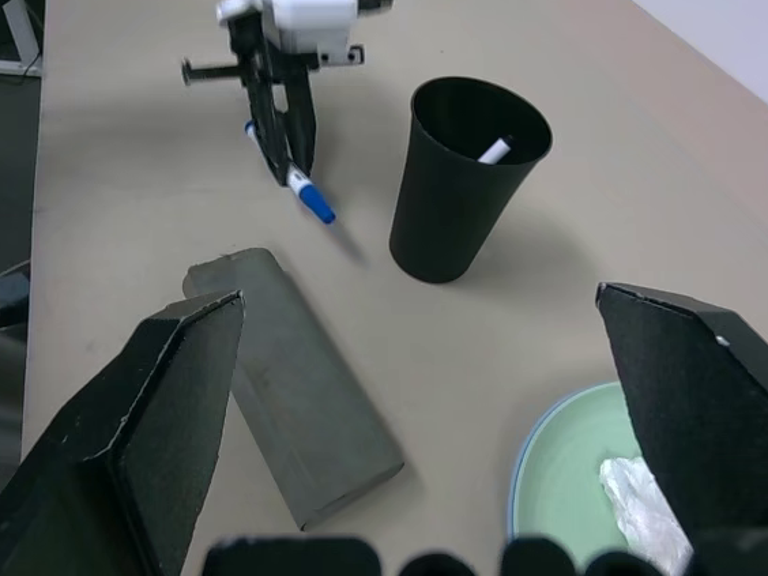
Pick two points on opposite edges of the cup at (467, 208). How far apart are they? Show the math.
Physical span ≈ 12.5 cm
Opposite edges: (457, 277), (487, 82)
Span in pixels = √((487 - 457)² + (277 - 82)²) = 197 px
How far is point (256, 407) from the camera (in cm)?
26.7
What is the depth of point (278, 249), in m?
0.353
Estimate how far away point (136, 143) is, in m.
0.396
